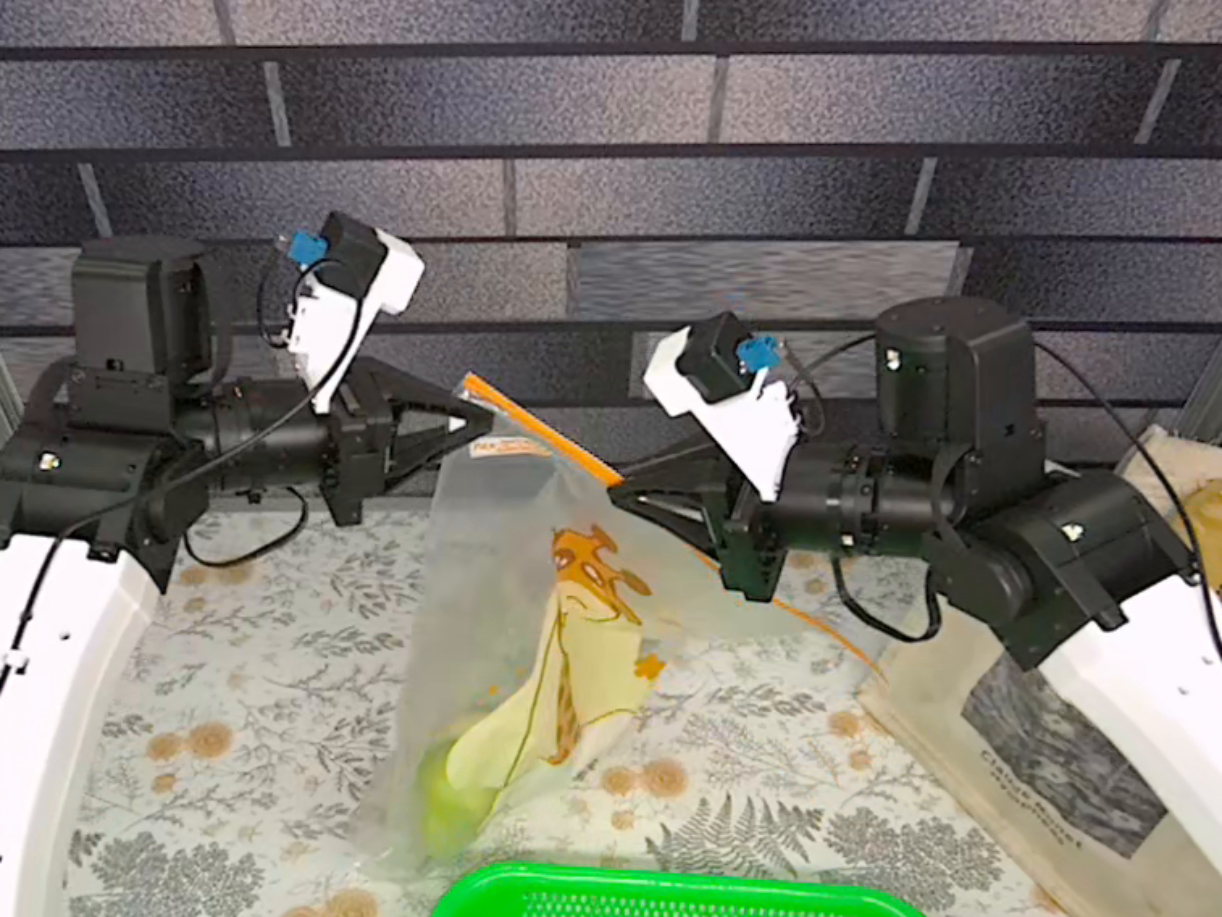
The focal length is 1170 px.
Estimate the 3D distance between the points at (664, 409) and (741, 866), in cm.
51.4
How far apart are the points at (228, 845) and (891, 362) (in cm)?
69.5
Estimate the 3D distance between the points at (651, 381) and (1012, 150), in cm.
59.7
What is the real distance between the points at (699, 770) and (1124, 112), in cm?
64.7
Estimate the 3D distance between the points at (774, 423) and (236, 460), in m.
0.271
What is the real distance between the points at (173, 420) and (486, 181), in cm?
53.5
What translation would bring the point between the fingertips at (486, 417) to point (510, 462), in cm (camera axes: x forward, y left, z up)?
1.5, -1.3, -2.4
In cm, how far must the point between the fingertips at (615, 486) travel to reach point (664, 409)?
10.1
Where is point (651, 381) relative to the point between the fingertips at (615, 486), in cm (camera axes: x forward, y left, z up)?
-10.1, -1.1, 4.1
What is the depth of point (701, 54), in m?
0.916
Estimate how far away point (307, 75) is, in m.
0.927
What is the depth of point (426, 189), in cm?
100.5
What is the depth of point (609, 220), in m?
1.025
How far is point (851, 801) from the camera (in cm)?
101.0
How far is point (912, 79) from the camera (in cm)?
93.8
